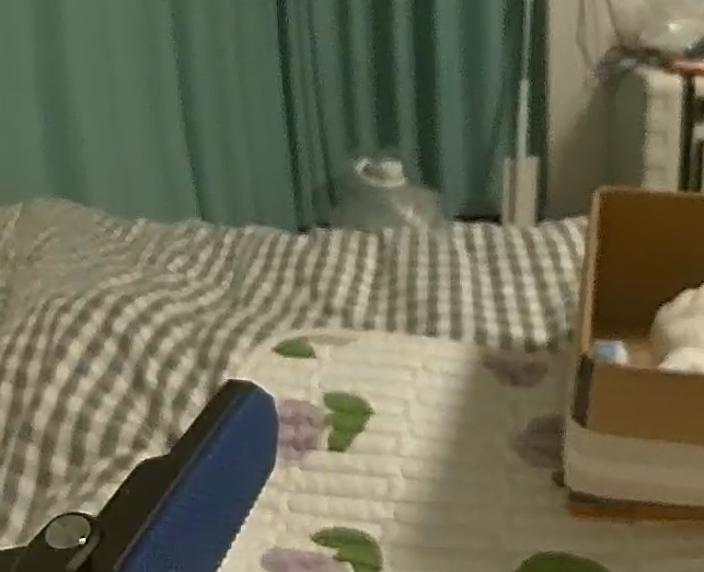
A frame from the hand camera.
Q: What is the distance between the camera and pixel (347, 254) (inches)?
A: It's 24.0 inches away.
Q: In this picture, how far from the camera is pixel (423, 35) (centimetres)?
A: It's about 208.9 centimetres away.
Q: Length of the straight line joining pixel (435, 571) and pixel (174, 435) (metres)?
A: About 0.174 metres, straight-line.
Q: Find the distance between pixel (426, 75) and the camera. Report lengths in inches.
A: The depth is 84.1 inches.
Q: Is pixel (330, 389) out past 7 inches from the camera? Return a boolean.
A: True
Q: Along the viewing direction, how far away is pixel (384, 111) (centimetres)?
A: Estimated at 221.5 centimetres.
